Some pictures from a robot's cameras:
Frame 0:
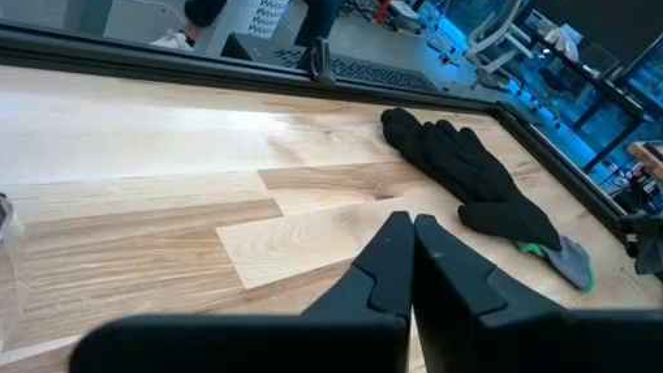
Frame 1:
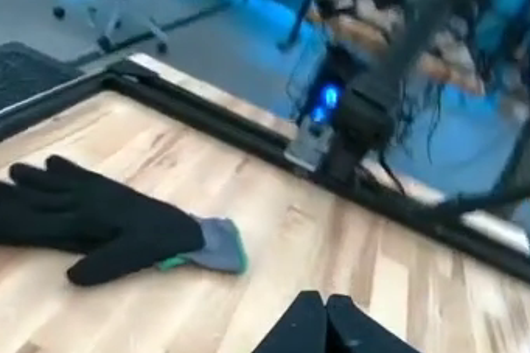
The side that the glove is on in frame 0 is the right.
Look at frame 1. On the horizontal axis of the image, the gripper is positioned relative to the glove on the right.
